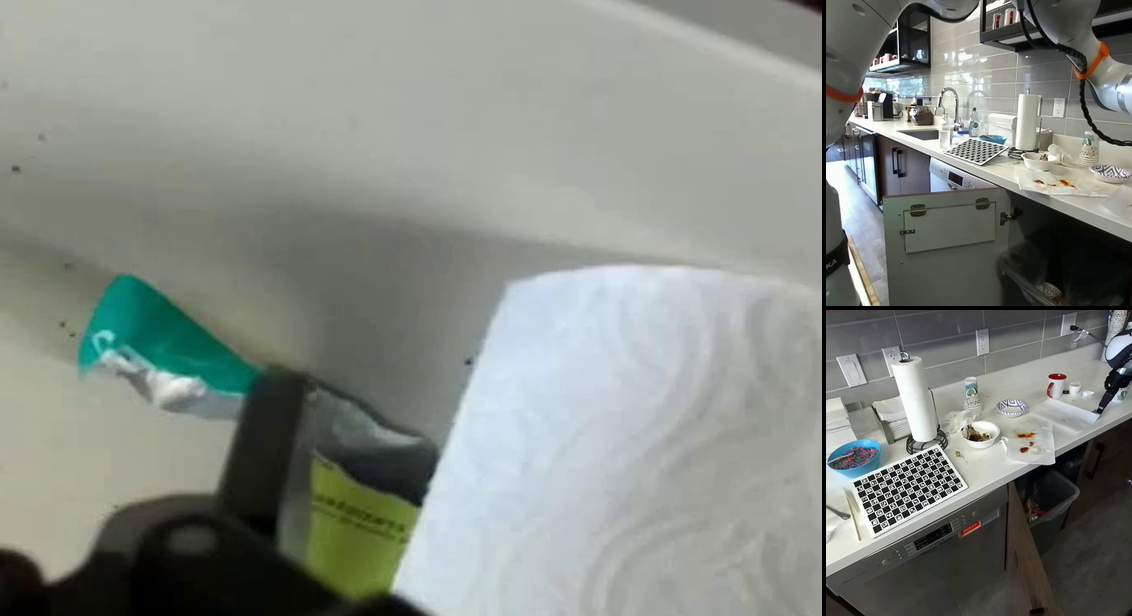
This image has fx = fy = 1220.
Operator: the depth at the paper towel at pixel [661, 435]? Round it.
Robot: About 24 centimetres.
Operator: How distant is the point at [502, 333] from the paper towel at pixel [661, 435]? Round it.
Robot: About 5 centimetres.
Operator: If you measured from the camera, would the point at [783, 426] or the point at [502, 333] be closer?
Robot: The point at [502, 333].
Operator: How far is the point at [263, 52] away from the point at [783, 426]? Round it.
Robot: About 12 centimetres.
Operator: How far is the point at [691, 437] from me, looking through this camera? Round it.
Robot: About 25 centimetres.
Operator: Let me know whether the point at [372, 459] is farther from the camera than 40 centimetres. Write 1 for yes and 0 for no.
Robot: 0
Operator: The point at [263, 52]: less than 31 centimetres from camera? Write 1 for yes and 0 for no.
Robot: 1
